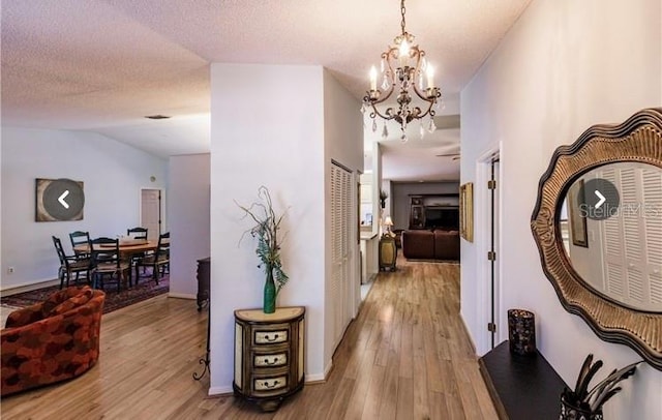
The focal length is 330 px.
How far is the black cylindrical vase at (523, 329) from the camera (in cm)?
185.6
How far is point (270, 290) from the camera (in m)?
2.734
